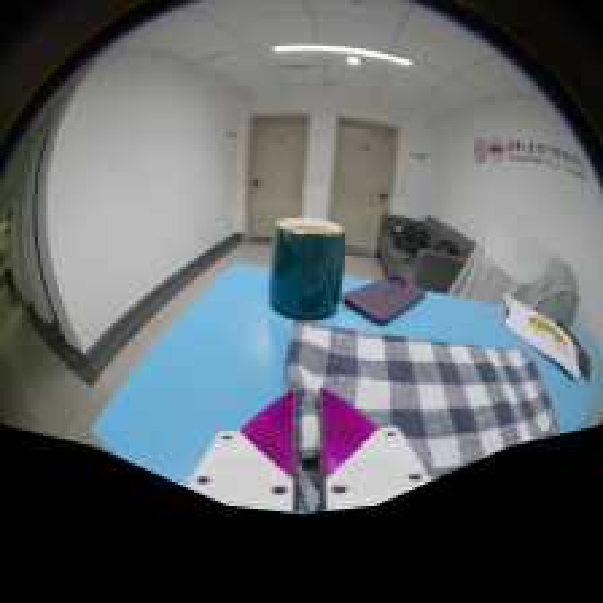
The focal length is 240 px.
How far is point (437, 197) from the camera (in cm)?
276.6
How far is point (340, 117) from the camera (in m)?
2.625
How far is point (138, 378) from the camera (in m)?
0.194
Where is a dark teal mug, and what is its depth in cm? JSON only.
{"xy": [308, 265], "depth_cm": 28.3}
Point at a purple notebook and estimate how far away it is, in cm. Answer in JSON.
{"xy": [386, 300], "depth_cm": 36.0}
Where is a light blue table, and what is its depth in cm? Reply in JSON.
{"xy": [203, 351], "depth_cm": 24.5}
